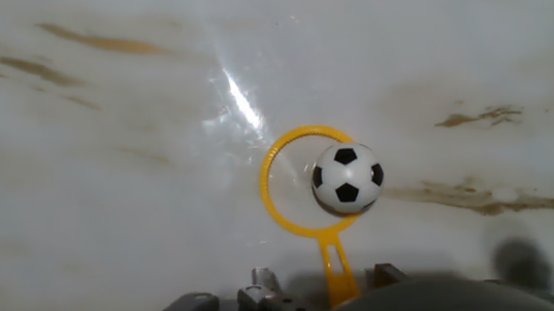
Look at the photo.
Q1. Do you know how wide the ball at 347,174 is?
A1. about 0.03 metres

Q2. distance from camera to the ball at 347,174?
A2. about 0.22 metres

